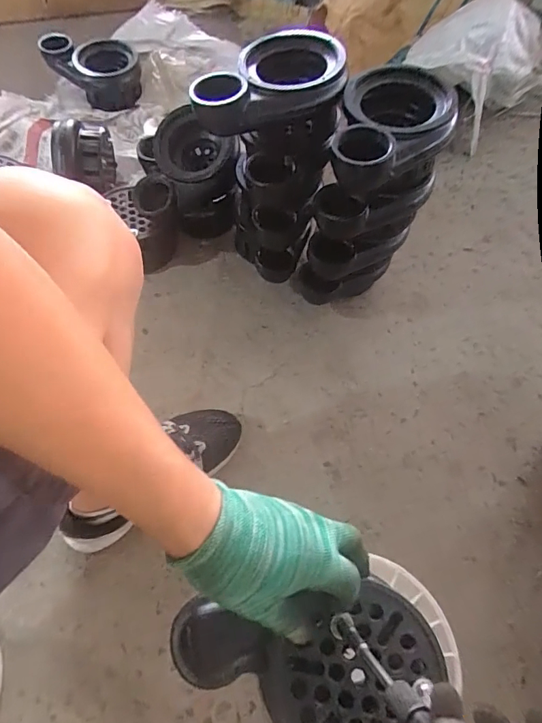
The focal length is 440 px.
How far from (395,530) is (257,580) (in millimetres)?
456

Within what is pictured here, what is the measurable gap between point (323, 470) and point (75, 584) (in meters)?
0.399

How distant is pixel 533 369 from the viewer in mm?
808

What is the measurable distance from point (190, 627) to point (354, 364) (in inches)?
20.18

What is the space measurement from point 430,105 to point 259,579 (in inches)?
23.87

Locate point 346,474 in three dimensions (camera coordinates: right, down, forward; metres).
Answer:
(0.122, 0.183, 0.714)

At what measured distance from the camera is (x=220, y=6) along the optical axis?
3.806ft

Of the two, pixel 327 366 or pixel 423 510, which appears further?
pixel 327 366

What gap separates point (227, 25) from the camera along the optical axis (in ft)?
3.984

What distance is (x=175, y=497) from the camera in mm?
263

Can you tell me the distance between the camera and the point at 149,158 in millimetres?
850

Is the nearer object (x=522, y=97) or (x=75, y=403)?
(x=75, y=403)

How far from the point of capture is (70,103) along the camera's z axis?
1.030 m

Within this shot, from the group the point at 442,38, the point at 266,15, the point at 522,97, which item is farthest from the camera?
the point at 266,15

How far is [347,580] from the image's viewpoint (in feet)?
1.032

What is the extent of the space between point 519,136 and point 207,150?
0.766 m

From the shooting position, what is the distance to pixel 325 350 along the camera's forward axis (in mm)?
805

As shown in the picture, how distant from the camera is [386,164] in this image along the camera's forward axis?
1.695 ft

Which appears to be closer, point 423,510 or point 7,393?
point 7,393

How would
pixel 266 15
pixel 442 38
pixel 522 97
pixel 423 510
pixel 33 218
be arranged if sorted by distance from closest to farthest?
pixel 33 218 < pixel 423 510 < pixel 442 38 < pixel 522 97 < pixel 266 15

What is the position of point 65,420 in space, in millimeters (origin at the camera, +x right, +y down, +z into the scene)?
(-107, 30, 229)

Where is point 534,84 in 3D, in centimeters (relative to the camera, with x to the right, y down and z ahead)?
(63.1, -66.2, 106.0)

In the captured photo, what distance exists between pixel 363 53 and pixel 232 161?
1.761 ft
